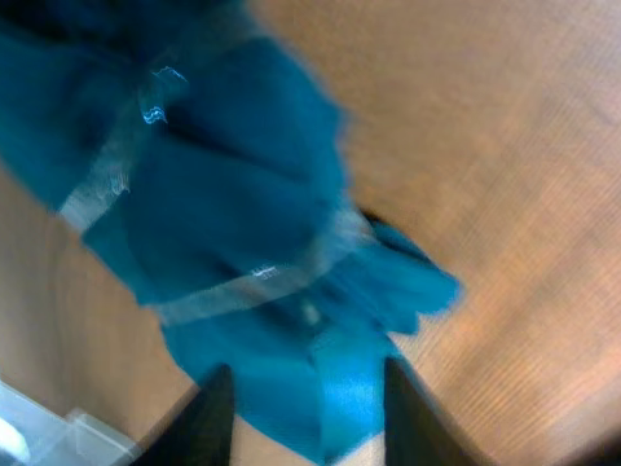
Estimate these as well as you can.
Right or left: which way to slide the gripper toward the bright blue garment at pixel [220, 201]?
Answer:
left
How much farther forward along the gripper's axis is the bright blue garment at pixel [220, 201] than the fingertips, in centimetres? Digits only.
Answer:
5.9
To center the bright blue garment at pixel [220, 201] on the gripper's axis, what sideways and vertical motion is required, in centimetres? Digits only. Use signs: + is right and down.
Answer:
-2.3, -2.2
